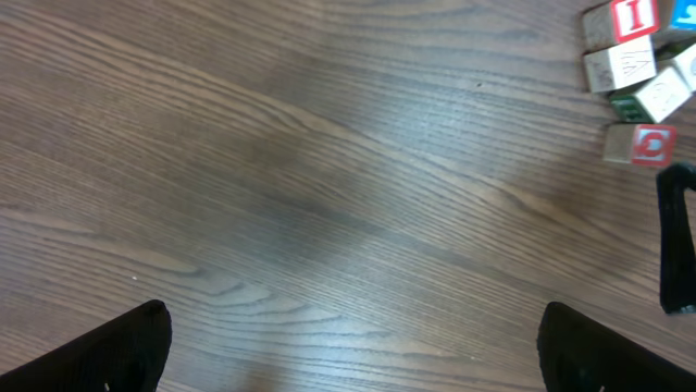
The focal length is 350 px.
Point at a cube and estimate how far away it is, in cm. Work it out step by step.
Position in the image: (638, 145)
Endpoints: (638, 164), (641, 124)
Apparent span = sqrt((641 - 638)^2 + (164 - 124)^2) = 40 px
Actual span: about 3.0 cm
Depth = focal length * actual span / apparent span = 350 * 3.0 / 40 = 26.2 cm
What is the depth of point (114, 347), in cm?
7.2
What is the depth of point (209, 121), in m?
0.290
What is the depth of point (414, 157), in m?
0.296
